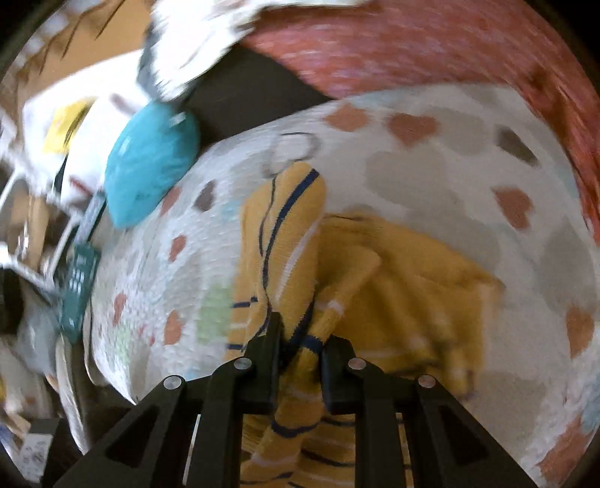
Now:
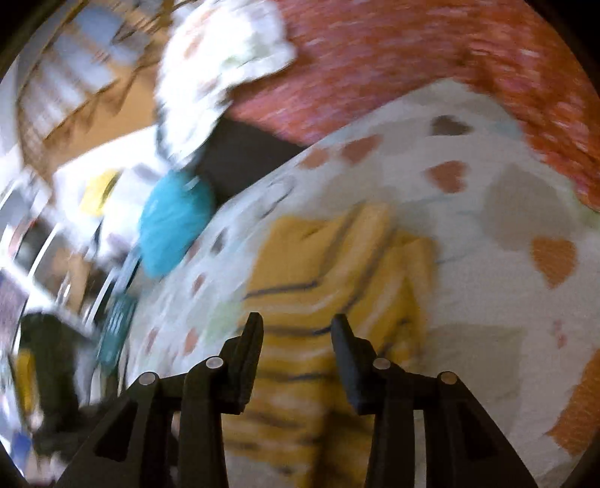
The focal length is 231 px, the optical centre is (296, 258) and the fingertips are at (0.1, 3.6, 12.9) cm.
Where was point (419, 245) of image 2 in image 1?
[485, 280]
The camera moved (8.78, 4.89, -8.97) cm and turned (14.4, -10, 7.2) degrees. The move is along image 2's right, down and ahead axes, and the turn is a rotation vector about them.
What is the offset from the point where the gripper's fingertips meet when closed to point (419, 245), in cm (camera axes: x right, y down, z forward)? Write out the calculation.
Same point in image 1: (485, 280)
Lens distortion: too large to triangulate
Estimated depth ≈ 20.4 cm
Right of the camera ≈ 12.0 cm
Down from the camera ≈ -1.3 cm
From the fingertips = (right, down, depth) − fingertips = (12.0, -1.3, 20.4) − (0.1, 3.6, 12.9) = (11.9, -4.9, 7.5) cm
Is that point where the fingertips would close? no
